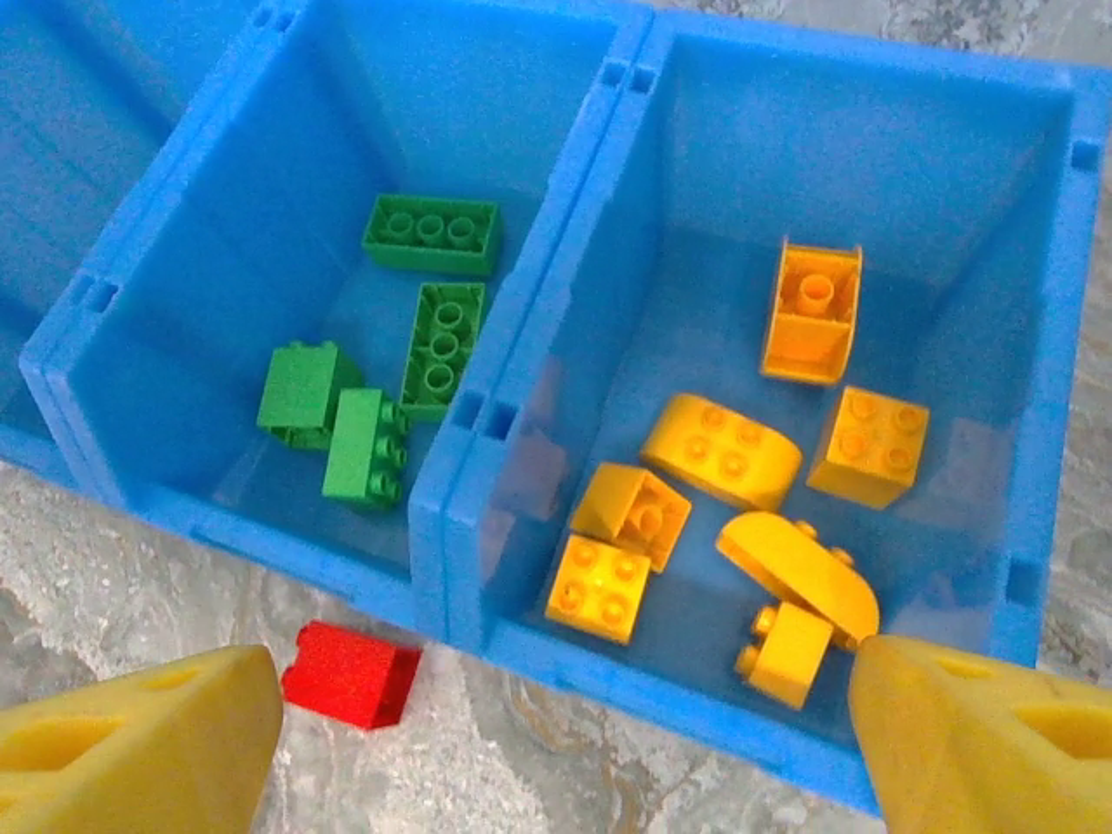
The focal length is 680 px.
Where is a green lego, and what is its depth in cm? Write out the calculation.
Position in the image: (449, 308)
Edges: (429, 420), (454, 284)
Span in pixels = sqrt((454 - 429)^2 + (420 - 284)^2) = 138 px
Actual span: about 6.7 cm
Distance = focal length * actual span / span in pixels = 680 * 6.7 / 138 = 33.0 cm
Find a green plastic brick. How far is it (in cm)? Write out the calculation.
Position in the image: (414, 233)
Edges: (368, 227), (501, 241)
Span in pixels = sqrt((501 - 368)^2 + (241 - 227)^2) = 134 px
Actual span: about 6.8 cm
Distance = focal length * actual span / span in pixels = 680 * 6.8 / 134 = 34.5 cm
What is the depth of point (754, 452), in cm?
27.6
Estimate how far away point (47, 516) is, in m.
0.334
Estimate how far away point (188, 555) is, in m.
0.317
